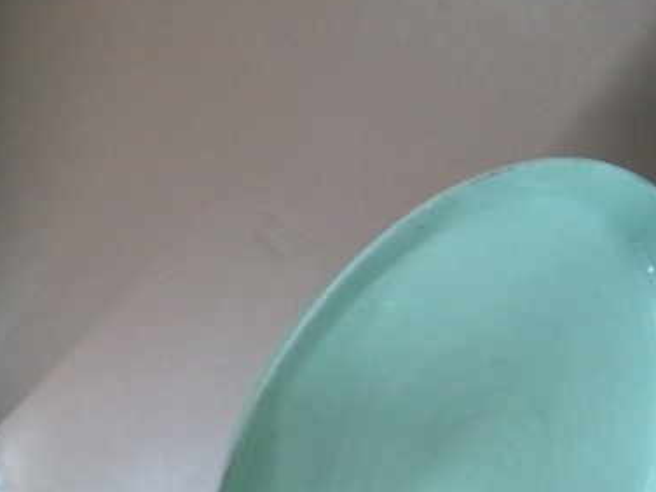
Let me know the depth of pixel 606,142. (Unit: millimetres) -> It's about 286 mm away.
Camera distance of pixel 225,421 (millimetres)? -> Its depth is about 506 mm.
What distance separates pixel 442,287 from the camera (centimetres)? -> It's roughly 16.6 cm from the lens.
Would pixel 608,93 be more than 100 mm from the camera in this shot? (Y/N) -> Y
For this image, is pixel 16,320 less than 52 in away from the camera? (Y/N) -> Y
